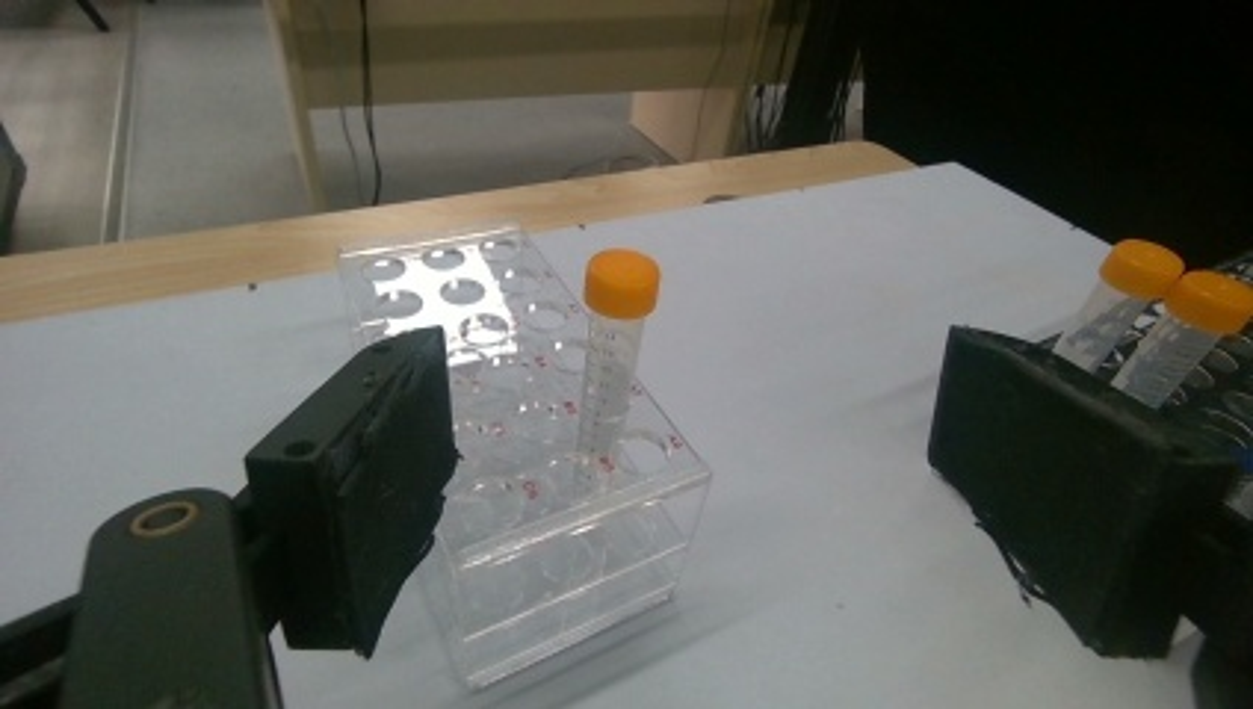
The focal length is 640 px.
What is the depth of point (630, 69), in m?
1.604
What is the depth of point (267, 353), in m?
0.308
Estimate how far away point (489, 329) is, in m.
0.233
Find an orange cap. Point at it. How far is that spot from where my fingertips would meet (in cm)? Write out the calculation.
Where the fingertips would meet: at (683, 365), depth ≈ 11.2 cm
Orange cap: at (625, 273), depth ≈ 17.7 cm
Ahead = object depth − fingertip depth = 17.7 − 11.2 = 6.5 cm
Right of the fingertips ≈ -1.0 cm
Down from the fingertips ≈ -2.4 cm
Distance = √(ahead² + right² + down²) = √(6.5² + (-1.0)² + (-2.4)²) = 7.0 cm
